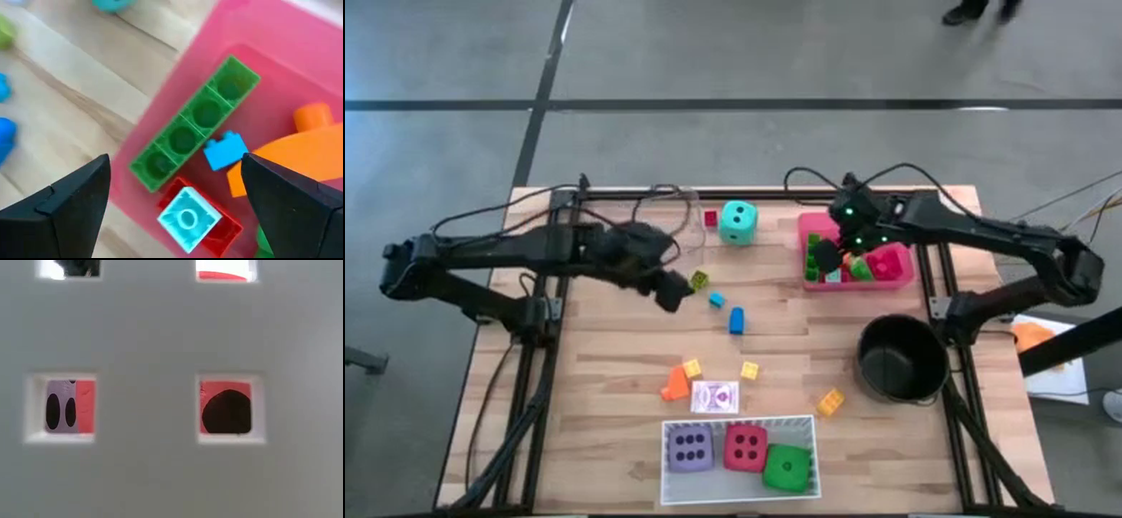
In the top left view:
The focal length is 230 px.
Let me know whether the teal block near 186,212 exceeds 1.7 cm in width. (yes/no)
yes

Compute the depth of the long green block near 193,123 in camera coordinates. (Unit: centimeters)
20

